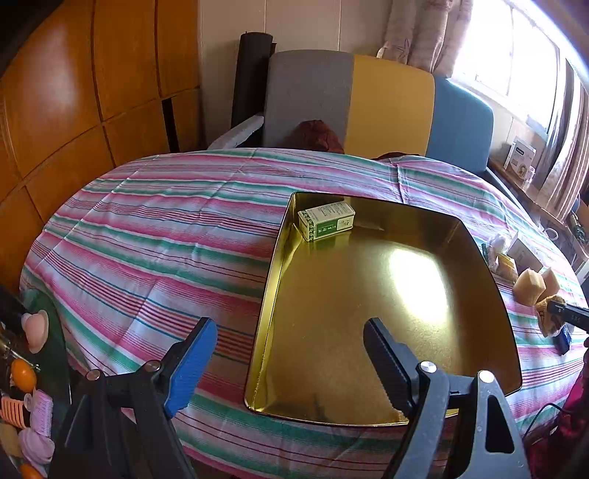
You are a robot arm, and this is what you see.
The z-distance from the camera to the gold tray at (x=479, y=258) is 9.0 in.
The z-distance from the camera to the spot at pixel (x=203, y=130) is 46.7 in.
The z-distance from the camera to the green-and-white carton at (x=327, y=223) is 11.4 in.
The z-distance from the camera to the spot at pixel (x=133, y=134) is 27.1 in.
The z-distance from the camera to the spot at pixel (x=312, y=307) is 9.5 in.
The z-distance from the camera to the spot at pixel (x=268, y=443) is 5.7 in.
